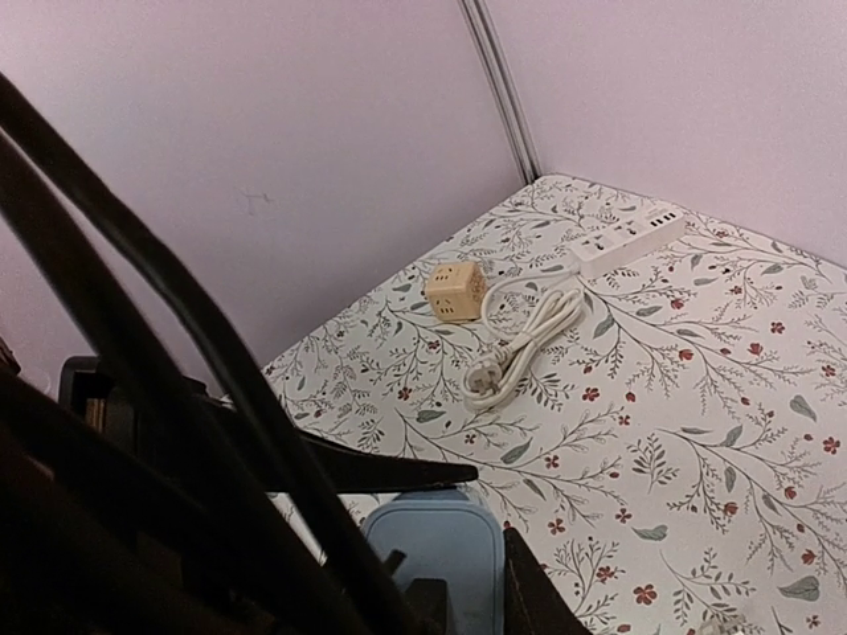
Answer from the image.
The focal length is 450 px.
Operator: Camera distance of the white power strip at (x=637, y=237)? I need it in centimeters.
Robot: 50.6 cm
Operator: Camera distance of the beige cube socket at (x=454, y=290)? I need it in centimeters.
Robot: 52.8 cm
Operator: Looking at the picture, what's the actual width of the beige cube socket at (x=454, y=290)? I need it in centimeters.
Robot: 7.4 cm
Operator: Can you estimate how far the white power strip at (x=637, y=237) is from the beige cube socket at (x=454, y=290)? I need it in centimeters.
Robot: 23.6 cm
